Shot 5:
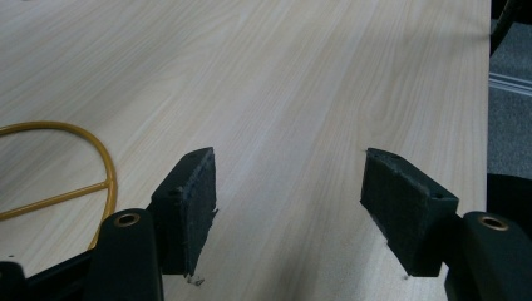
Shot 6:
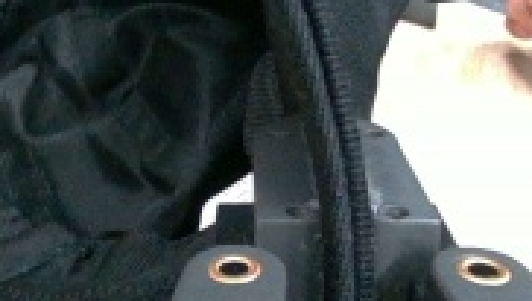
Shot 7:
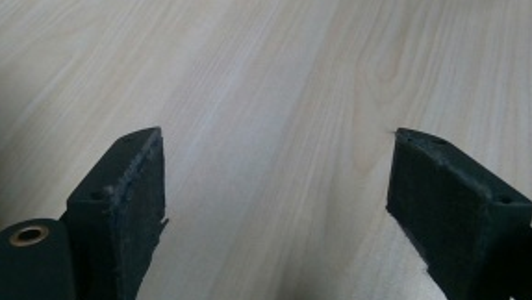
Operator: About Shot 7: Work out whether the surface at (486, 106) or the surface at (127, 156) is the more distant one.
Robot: the surface at (486, 106)
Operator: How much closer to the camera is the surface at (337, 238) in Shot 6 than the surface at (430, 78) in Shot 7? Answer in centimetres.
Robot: 11.4 cm
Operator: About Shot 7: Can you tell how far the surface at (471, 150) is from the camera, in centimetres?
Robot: about 17.1 cm
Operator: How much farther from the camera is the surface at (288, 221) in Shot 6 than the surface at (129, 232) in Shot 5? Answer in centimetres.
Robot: 2.1 cm
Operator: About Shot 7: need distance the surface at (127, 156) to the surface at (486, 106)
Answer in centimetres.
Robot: about 16.4 cm
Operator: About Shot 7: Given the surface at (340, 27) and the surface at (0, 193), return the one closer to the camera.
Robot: the surface at (0, 193)
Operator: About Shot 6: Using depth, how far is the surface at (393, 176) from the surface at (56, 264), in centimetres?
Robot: about 14.6 cm
